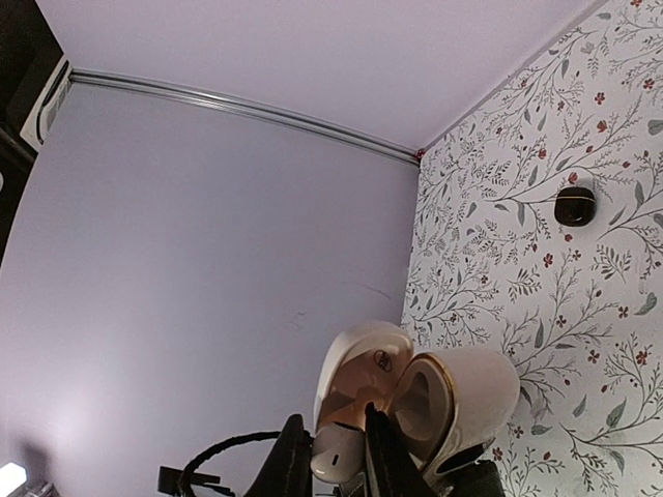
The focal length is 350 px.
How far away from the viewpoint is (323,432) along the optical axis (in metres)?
0.09

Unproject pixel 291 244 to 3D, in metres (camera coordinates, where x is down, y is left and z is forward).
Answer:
(-0.004, 0.091, 0.779)

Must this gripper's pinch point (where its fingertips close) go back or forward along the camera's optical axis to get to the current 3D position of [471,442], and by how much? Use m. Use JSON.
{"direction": "back", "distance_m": 0.020}

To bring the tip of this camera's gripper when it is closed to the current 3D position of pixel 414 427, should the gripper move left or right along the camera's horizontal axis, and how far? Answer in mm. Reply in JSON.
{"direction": "right", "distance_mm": 19}

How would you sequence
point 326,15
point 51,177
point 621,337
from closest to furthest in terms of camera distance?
point 621,337, point 326,15, point 51,177

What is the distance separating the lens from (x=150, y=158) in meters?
0.72

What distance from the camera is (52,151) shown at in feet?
2.14

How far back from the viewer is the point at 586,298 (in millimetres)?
305

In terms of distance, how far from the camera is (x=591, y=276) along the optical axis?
0.30m

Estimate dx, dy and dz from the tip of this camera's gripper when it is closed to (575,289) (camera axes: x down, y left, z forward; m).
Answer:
(-0.006, -0.264, 0.229)

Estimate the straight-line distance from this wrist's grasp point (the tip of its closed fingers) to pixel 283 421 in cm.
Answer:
69.6

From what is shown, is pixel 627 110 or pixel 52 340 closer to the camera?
pixel 627 110

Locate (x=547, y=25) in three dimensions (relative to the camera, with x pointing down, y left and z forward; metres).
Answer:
(-0.337, -0.327, 0.396)

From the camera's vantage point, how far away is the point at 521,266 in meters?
0.42

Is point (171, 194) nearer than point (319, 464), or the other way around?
point (319, 464)

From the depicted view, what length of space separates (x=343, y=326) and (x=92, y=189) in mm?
657

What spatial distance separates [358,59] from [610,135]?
45.4 centimetres

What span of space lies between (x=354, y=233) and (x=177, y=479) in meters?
0.64

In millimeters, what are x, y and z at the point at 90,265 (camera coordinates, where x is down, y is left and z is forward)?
(41, 527, 645)

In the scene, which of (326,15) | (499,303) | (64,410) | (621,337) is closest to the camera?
(621,337)

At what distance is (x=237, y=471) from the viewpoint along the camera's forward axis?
647 millimetres

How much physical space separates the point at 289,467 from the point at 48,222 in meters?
0.86

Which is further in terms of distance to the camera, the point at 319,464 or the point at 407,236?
the point at 407,236

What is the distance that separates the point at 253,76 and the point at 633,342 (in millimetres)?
784

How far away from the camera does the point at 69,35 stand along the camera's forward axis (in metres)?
0.55

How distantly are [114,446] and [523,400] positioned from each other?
2.558 ft

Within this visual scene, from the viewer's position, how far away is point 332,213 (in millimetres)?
818
